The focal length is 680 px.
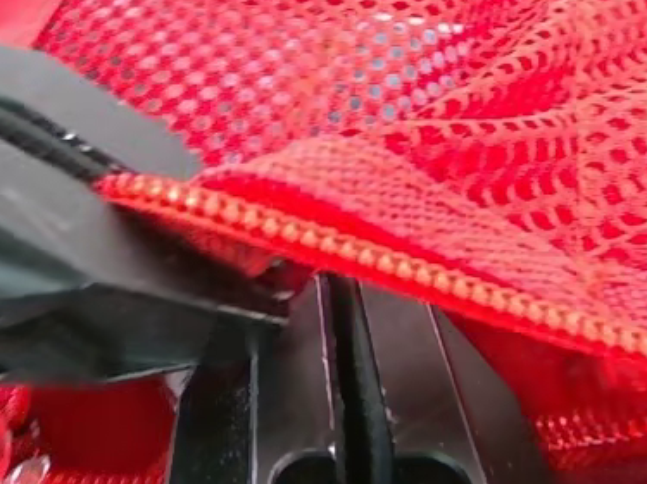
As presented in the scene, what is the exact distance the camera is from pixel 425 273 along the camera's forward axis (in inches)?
2.46

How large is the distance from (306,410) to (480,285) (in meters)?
0.020

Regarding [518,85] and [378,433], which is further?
[518,85]

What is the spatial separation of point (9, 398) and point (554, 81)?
3.74 inches

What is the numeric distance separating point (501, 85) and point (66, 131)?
2.76 inches

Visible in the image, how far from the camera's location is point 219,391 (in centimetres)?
6.6

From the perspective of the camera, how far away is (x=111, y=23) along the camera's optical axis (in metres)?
0.120

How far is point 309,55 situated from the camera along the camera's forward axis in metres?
0.115

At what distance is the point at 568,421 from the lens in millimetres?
83

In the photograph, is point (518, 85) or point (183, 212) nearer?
point (183, 212)

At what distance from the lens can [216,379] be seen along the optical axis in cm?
6.7

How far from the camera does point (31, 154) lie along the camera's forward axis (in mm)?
60

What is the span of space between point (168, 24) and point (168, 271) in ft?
0.236

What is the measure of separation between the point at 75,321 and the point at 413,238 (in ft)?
0.108

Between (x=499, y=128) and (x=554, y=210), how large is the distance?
0.046 feet

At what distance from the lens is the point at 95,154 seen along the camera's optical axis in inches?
2.44

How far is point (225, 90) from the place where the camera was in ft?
0.358

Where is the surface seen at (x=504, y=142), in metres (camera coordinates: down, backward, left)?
(-0.014, -0.093, -0.024)

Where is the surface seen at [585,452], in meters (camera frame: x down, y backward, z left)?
(0.024, -0.082, -0.030)

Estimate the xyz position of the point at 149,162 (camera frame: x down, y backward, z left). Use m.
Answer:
(-0.008, -0.066, 0.017)

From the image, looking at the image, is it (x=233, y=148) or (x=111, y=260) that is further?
(x=233, y=148)
